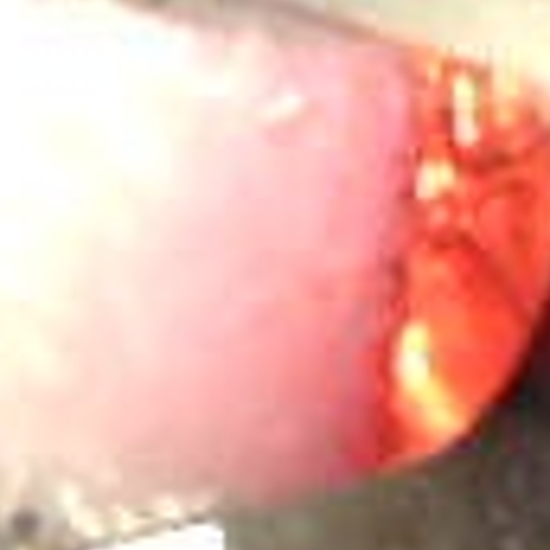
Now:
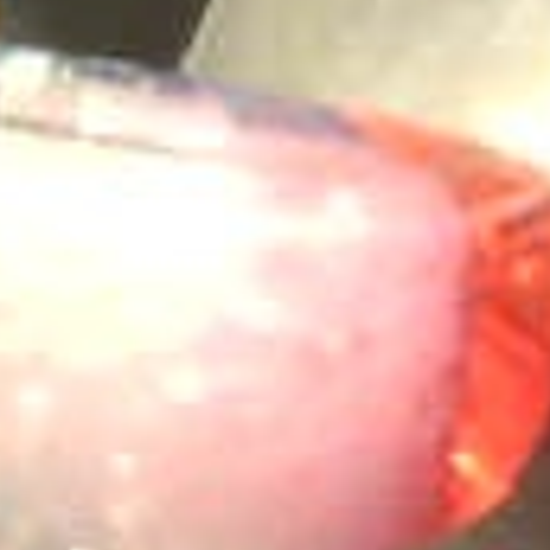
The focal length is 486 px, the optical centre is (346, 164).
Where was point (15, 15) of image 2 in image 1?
out of view
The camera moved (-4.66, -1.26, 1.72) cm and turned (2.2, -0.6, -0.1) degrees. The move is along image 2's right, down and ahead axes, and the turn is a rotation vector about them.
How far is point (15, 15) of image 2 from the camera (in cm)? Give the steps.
In image 1: out of view, so can't triangulate
Estimated depth ≈ 39.3 cm
